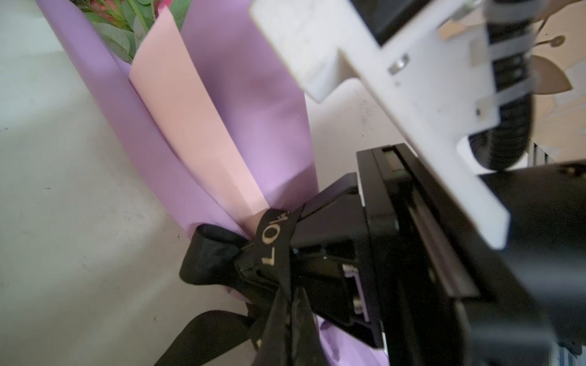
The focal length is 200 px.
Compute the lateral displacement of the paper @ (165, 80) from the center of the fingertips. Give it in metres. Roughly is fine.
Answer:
0.06 left
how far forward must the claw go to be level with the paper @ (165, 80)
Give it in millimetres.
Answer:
46
